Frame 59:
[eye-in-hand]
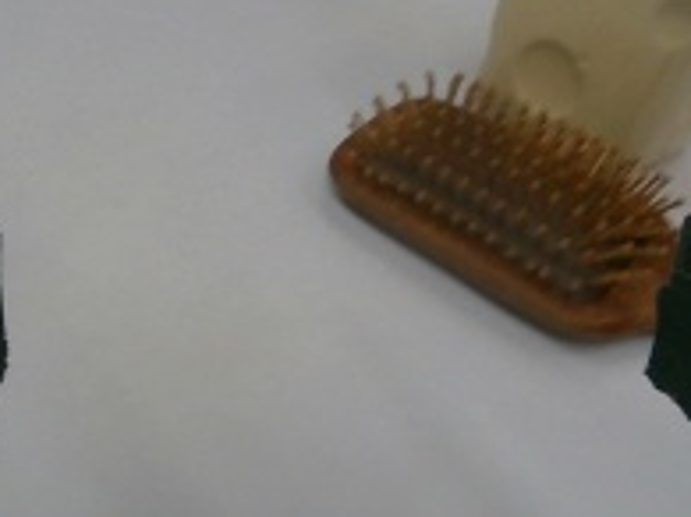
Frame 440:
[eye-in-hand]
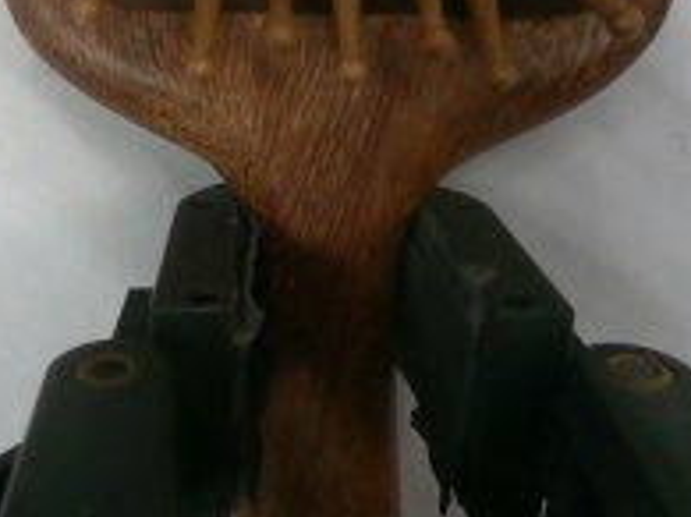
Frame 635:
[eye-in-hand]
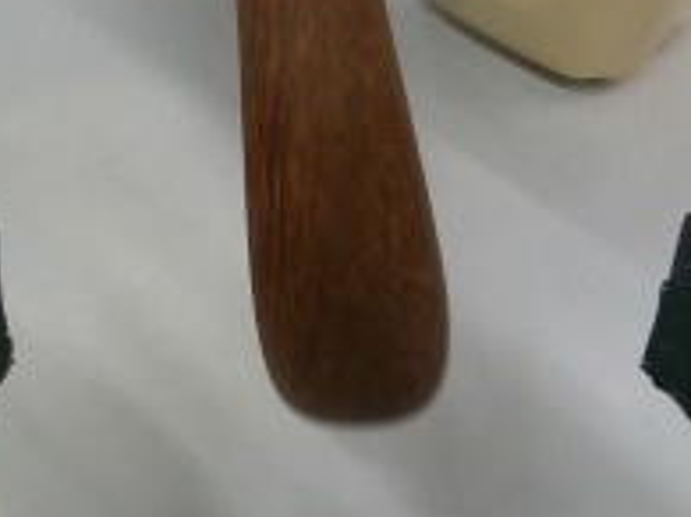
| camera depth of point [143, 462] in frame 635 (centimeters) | 18 |
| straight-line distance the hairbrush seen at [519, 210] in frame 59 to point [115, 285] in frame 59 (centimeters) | 15 |
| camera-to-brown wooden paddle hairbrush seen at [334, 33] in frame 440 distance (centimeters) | 8 |
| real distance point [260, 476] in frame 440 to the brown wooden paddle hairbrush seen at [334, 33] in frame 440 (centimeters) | 5 |
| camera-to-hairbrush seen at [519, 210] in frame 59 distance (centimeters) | 28 |
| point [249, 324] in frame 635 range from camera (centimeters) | 20 |
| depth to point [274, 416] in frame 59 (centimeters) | 24 |
